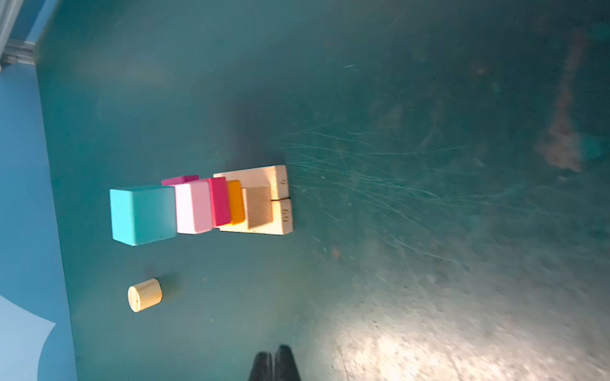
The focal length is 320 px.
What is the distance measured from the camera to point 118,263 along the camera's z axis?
0.452 meters

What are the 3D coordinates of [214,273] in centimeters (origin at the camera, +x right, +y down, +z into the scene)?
(-9.4, 8.0, 32.0)

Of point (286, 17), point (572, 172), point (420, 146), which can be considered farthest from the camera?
point (286, 17)

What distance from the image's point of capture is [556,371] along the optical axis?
0.173 m

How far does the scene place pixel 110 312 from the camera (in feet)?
1.596

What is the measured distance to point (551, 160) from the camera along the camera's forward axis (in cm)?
16.6

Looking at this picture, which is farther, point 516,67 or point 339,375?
point 339,375

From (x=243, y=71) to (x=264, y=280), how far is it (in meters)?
0.172

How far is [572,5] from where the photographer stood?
156 mm

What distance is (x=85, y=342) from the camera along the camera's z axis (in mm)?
573

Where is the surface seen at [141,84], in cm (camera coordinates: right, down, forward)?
(-20.4, -12.3, 37.1)

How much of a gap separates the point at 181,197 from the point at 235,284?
0.137 meters

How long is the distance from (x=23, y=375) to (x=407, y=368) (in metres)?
0.752

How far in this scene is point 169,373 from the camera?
39.2 centimetres

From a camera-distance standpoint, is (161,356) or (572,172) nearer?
(572,172)

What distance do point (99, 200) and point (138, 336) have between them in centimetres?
20.7

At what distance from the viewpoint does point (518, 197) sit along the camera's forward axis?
0.573 ft
